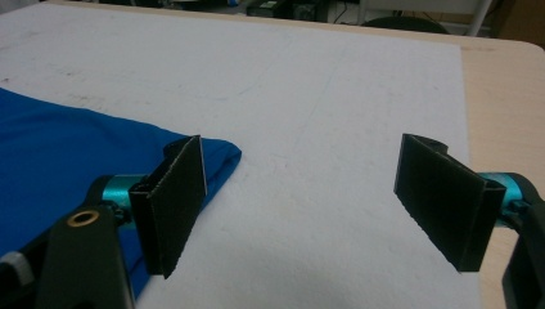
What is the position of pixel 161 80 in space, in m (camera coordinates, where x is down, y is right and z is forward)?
(-0.082, -0.123, 0.310)

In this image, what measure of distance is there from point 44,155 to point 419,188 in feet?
0.892

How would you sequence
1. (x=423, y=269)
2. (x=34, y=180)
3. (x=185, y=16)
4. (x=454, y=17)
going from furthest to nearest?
(x=454, y=17) → (x=185, y=16) → (x=34, y=180) → (x=423, y=269)

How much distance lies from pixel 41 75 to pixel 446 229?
1.443ft

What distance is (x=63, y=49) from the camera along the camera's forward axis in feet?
1.301

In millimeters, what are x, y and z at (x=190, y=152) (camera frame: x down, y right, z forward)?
(-1, -27, 94)

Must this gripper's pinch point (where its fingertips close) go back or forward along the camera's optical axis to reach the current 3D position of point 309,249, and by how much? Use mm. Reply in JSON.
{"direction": "forward", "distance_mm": 46}

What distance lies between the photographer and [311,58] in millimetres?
325

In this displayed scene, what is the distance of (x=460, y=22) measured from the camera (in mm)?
1534

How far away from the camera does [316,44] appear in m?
0.353

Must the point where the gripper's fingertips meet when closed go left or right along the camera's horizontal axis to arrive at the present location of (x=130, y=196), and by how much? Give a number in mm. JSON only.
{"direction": "left", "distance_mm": 43}

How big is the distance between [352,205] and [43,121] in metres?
0.290

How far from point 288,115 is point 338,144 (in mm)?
56

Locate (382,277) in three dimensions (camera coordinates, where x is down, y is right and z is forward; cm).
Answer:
(6.4, 5.7, 14.4)

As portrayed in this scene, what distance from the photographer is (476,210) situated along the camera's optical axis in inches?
2.70

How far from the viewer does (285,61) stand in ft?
1.066

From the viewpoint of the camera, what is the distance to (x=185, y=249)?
16.3 centimetres

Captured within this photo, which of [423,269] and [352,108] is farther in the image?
[352,108]

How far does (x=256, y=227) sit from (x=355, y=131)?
0.114 metres

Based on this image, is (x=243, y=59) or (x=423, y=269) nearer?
(x=423, y=269)

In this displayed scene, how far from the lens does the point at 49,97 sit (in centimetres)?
29.9

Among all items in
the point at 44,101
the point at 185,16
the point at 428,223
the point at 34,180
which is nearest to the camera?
the point at 428,223

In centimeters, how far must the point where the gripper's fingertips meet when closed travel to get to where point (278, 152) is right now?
10.4

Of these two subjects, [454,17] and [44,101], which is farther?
[454,17]

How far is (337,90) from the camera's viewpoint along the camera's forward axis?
0.894ft

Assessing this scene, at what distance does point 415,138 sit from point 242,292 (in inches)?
4.38

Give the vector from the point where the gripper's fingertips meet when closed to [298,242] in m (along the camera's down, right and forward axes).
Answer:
(0.044, 0.007, 0.049)
